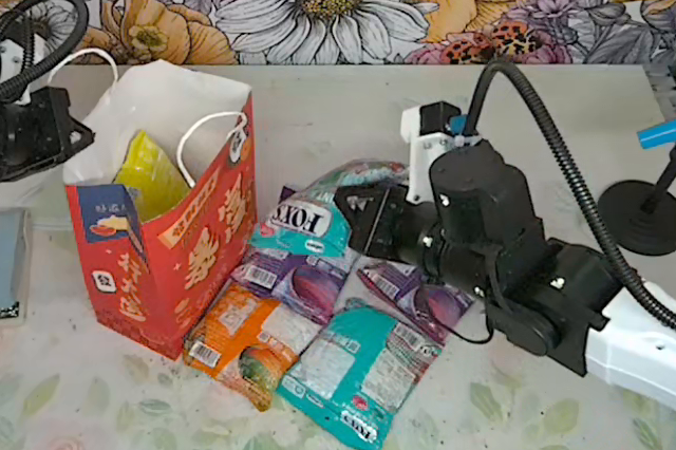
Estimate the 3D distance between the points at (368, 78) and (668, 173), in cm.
45.2
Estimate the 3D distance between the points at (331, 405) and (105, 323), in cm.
28.5
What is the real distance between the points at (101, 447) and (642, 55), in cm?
98.9
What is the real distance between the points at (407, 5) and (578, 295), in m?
0.705
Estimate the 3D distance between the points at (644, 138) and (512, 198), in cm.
45.0
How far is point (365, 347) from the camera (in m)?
0.914
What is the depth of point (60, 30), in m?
1.223
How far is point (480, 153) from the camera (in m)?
0.607
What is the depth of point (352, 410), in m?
0.875
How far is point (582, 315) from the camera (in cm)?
54.7
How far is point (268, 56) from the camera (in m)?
1.270
